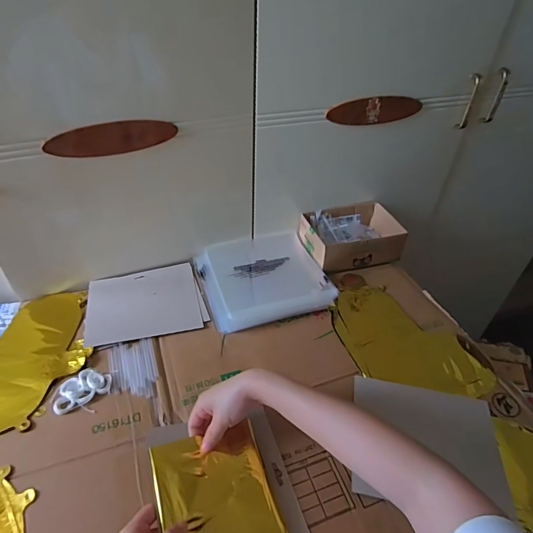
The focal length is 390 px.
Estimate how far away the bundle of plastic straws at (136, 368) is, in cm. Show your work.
Edges: (143, 338), (144, 398)
Actual size: about 9.1 cm
Size in pixels = sqrt((144 - 143)^2 + (398 - 338)^2) = 60 px
Depth = focal length * actual size / size in pixels = 390 * 9.1 / 60 = 59.1 cm
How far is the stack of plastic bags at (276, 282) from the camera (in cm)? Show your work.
Edges: (211, 318), (336, 287)
Actual size: about 25.0 cm
Size in pixels = sqrt((336 - 211)^2 + (318 - 287)^2) = 129 px
Depth = focal length * actual size / size in pixels = 390 * 25.0 / 129 = 75.6 cm
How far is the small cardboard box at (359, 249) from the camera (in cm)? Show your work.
Edges: (303, 247), (405, 229)
Actual size: about 21.4 cm
Size in pixels = sqrt((405 - 303)^2 + (247 - 229)^2) = 104 px
Depth = focal length * actual size / size in pixels = 390 * 21.4 / 104 = 80.2 cm
